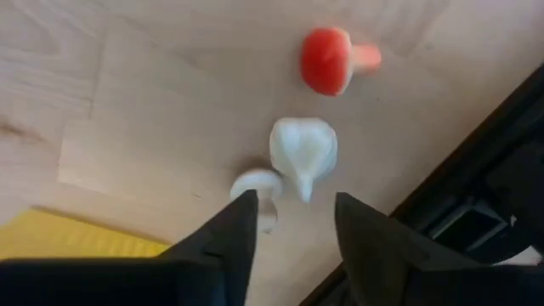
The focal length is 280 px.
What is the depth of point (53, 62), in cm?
11.9
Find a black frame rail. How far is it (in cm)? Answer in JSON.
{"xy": [476, 187], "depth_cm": 15.8}
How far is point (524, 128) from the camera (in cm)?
13.1
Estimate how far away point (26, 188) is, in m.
0.155
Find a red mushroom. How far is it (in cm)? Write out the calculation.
Position in the image: (331, 59)
Endpoints: (321, 94), (349, 36)
Apparent size = sqrt((349 - 321)^2 + (94 - 36)^2) = 64 px
Real size: about 2.5 cm
Depth = focal length * real size / apparent size = 280 * 2.5 / 64 = 10.9 cm
